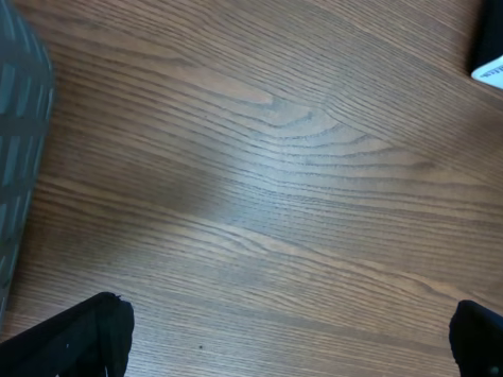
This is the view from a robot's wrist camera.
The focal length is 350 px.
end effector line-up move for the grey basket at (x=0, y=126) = 138mm left / 28mm up
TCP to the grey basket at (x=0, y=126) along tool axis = 90mm
